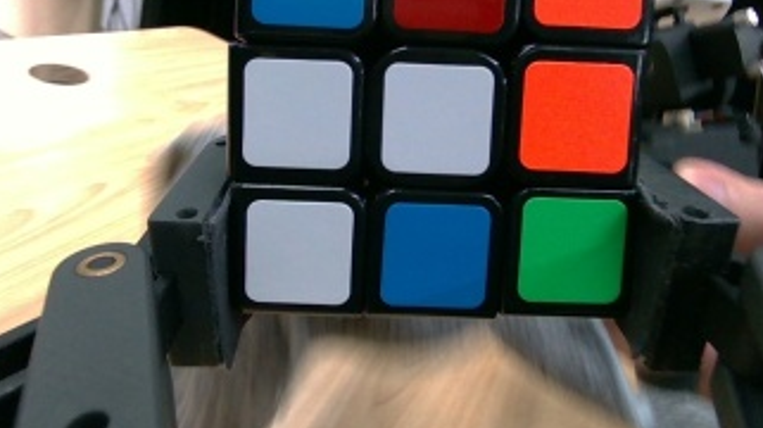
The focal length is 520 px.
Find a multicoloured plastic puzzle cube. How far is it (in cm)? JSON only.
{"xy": [443, 20], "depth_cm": 7.6}
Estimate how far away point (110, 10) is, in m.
1.830
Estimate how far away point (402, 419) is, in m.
0.250
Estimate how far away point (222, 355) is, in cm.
7.9
